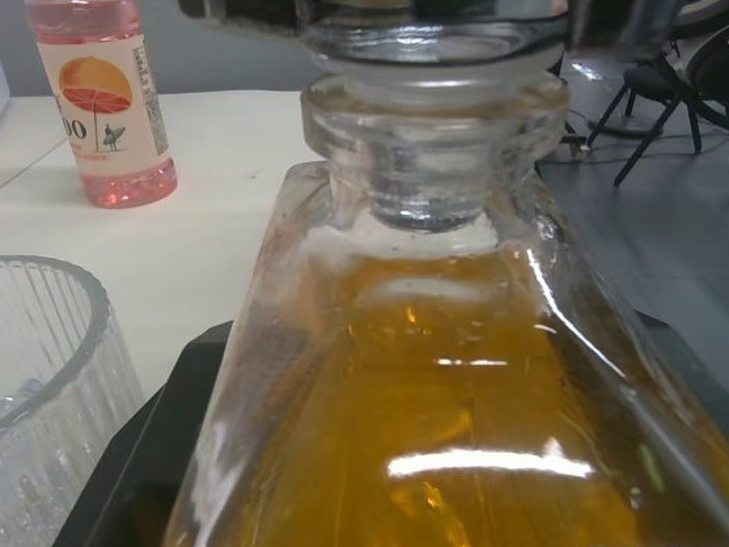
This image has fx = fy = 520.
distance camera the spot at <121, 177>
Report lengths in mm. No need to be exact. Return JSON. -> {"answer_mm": 336}
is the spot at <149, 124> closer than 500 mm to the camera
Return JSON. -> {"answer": true}
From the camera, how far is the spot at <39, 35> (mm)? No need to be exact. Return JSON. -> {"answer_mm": 305}
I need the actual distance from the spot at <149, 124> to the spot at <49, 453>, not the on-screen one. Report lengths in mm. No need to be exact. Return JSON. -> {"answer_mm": 287}
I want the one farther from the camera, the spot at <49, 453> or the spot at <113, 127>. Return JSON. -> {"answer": "spot at <113, 127>"}
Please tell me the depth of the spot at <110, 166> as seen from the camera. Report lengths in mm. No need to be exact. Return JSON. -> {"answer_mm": 333}
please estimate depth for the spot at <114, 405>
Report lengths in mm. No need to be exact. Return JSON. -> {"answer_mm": 102}
